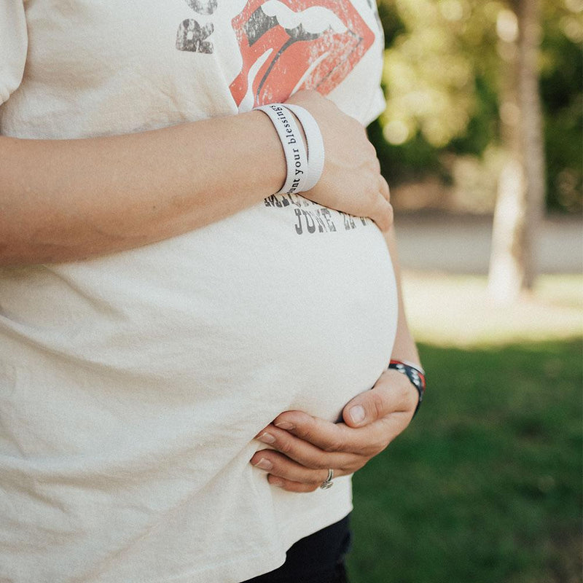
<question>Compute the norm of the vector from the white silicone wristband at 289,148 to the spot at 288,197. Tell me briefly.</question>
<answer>It comes to 4.2 centimetres.</answer>
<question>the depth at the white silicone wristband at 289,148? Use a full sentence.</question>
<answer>The camera is 72.0 centimetres from the white silicone wristband at 289,148.</answer>
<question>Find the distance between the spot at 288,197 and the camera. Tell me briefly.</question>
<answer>The spot at 288,197 sits about 75.0 centimetres away.</answer>
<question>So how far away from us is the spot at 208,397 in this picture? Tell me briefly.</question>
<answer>Estimated at 70.5 centimetres.</answer>
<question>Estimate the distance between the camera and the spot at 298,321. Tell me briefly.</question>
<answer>Roughly 72.6 centimetres.</answer>
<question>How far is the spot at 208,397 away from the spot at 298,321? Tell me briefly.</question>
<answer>I get 7.8 centimetres.</answer>
